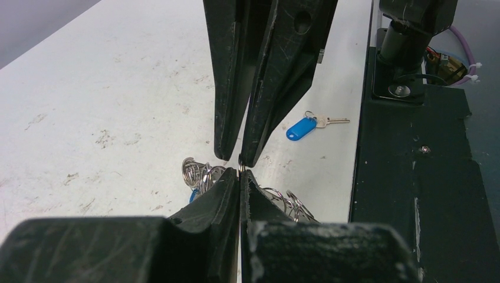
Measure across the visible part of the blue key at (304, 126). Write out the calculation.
Physical size ≈ 4.8 cm
Edges: (288, 138), (315, 119)
Apparent size = sqrt((315 - 288)^2 + (138 - 119)^2) = 33 px
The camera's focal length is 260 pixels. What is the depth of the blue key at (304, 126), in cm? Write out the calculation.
Depth = focal length * physical size / apparent size = 260 * 4.8 / 33 = 37.8 cm
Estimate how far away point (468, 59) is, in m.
0.415
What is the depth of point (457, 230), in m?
0.257
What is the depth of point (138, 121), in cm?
39.5
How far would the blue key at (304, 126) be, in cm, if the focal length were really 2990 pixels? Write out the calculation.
Depth = focal length * physical size / apparent size = 2990 * 4.8 / 33 = 434.9 cm
